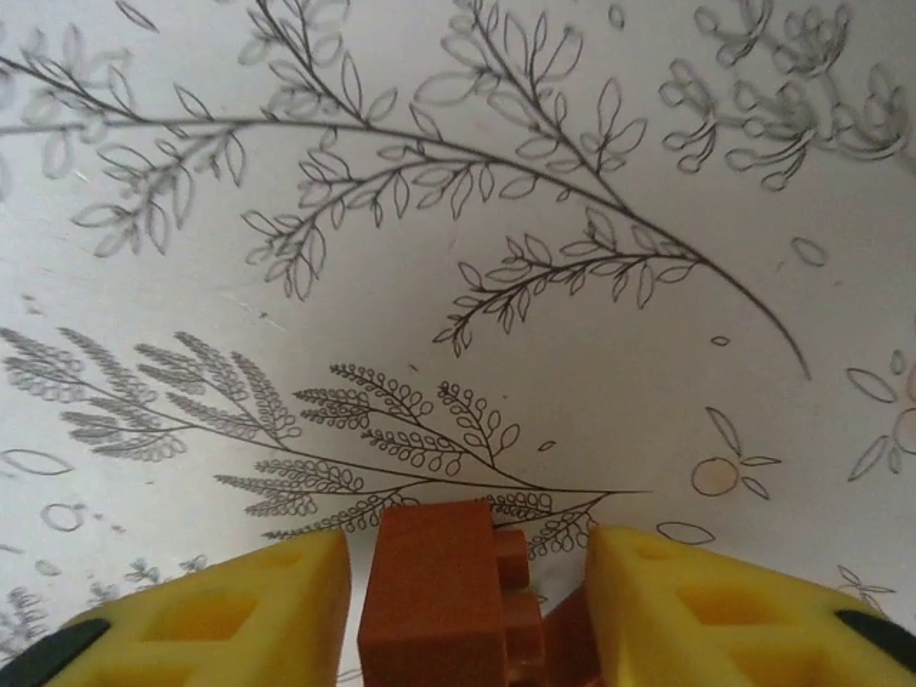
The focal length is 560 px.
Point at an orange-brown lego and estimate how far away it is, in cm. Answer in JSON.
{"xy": [450, 621], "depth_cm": 7.3}
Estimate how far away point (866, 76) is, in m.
0.083
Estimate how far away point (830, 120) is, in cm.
8.4
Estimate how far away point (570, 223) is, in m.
0.088
